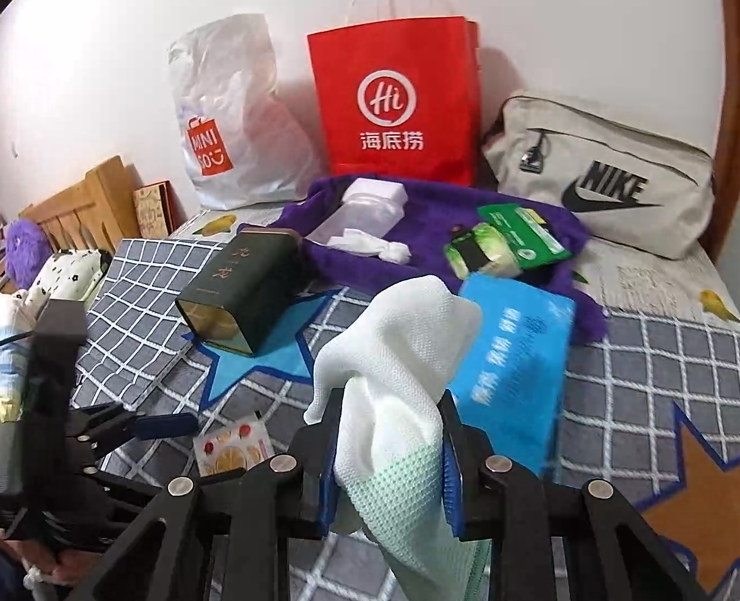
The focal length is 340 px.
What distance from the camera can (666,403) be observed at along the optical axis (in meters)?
0.189

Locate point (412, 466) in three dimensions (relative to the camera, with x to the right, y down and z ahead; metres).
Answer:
(0.011, 0.045, 0.084)

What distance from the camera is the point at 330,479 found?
3.03 inches

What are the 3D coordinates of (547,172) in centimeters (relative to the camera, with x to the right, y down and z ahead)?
(22.3, -16.6, 37.1)

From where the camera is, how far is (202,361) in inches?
11.68

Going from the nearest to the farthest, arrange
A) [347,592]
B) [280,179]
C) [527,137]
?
[347,592] < [527,137] < [280,179]

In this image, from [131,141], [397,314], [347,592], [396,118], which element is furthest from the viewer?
[131,141]

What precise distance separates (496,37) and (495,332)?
0.493 meters

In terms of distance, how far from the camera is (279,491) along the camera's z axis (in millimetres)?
68

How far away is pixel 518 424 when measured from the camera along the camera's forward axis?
155 millimetres

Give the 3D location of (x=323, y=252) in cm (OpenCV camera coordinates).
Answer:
(-4.6, -4.8, 33.9)

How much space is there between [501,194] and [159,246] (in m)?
0.503

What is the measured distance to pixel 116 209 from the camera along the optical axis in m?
0.767

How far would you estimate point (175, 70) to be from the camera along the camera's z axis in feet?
1.209

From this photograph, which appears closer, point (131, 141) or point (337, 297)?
point (337, 297)

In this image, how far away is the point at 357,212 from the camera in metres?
0.412

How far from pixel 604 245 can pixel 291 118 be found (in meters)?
0.495

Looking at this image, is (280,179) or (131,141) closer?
(280,179)

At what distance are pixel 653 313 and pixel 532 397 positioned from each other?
20.8 cm

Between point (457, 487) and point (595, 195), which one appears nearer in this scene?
point (457, 487)

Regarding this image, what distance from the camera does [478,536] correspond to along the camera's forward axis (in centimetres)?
6.0

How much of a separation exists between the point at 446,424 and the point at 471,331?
0.140ft

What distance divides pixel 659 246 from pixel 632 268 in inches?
3.02
